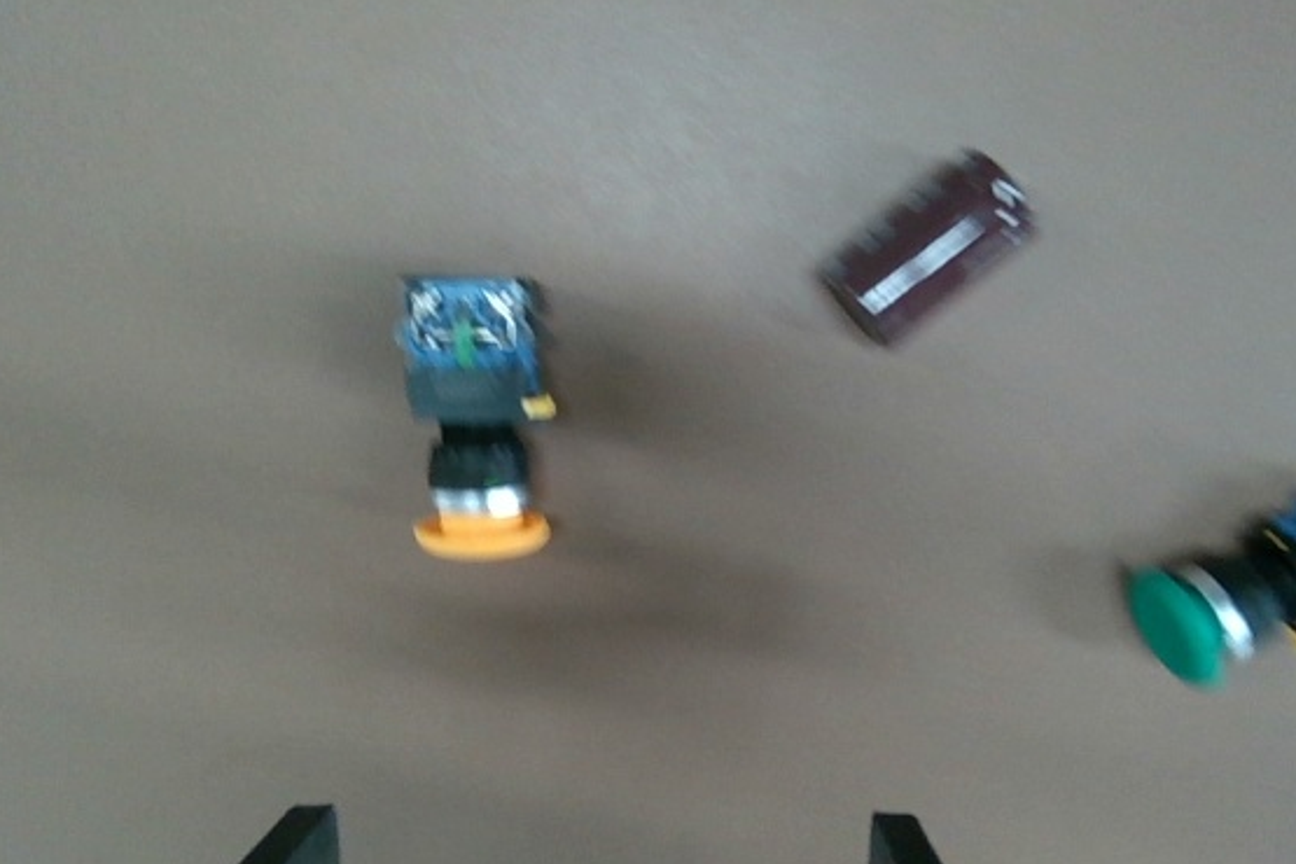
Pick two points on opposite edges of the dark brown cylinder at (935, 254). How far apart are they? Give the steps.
Physical size ≈ 3.0 cm
Edges: (894, 204), (963, 289)
Size in the image = √((963 − 894)² + (289 − 204)²) = 109 px
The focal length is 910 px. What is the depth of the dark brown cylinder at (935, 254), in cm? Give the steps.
Distance = focal length × physical size / size in the image = 910 × 3.0 / 109 = 25.0 cm
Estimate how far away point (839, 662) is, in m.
0.30
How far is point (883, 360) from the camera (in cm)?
27.2
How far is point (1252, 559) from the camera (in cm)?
27.7
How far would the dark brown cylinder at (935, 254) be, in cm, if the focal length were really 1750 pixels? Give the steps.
Distance = focal length × physical size / size in the image = 1750 × 3.0 / 109 = 48.2 cm
